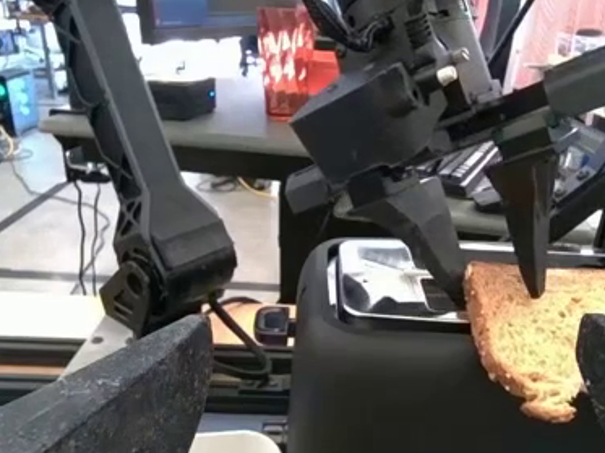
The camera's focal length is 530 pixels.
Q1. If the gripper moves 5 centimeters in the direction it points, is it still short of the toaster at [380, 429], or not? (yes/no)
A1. Yes

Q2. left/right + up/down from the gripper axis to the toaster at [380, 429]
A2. 0.4 centimeters to the right and 11.5 centimeters down

